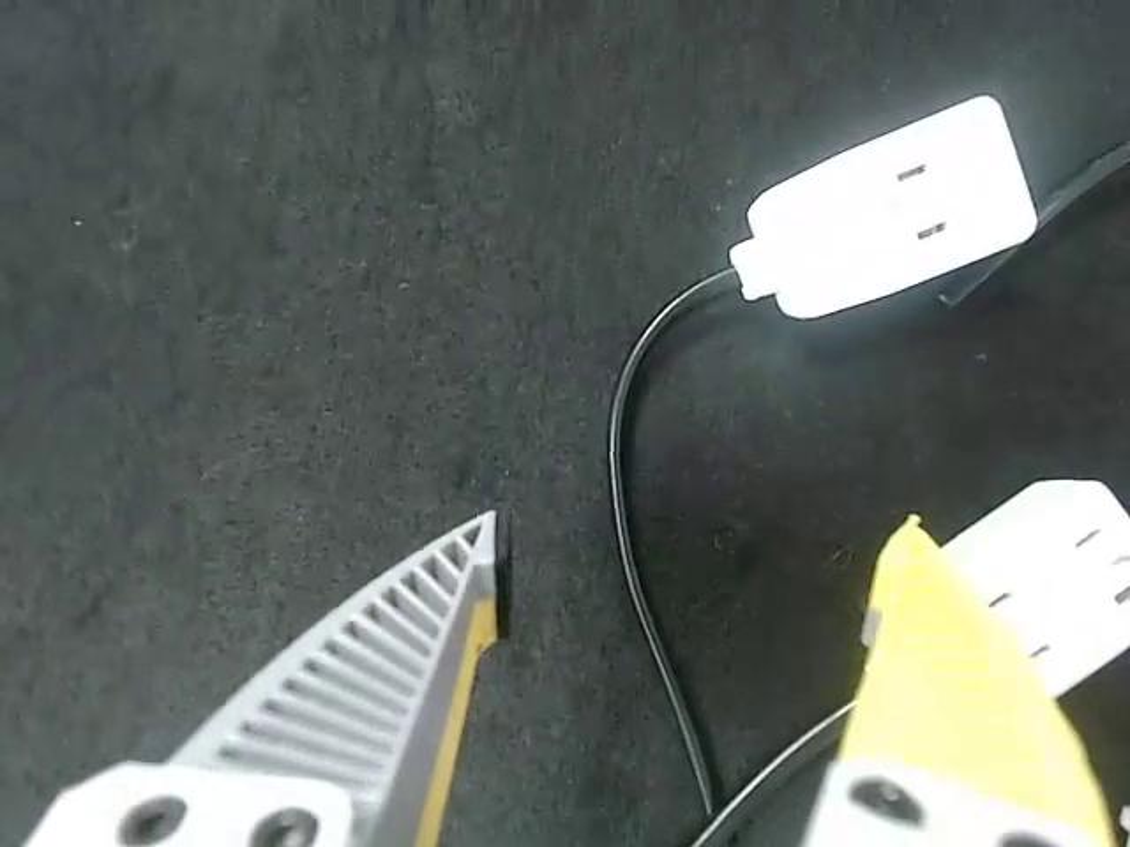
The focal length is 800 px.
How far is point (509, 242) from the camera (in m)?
0.179
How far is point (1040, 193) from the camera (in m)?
0.179
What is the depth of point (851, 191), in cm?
15.7
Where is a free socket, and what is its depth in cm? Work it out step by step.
Pixel: (892, 203)
Edges: (850, 149), (907, 288)
Size in pixels = √((907 - 850)² + (288 - 149)²) = 150 px
Actual size ≈ 2.9 cm
Distance from the camera = focal length · actual size / size in pixels = 800 · 2.9 / 150 = 15.5 cm
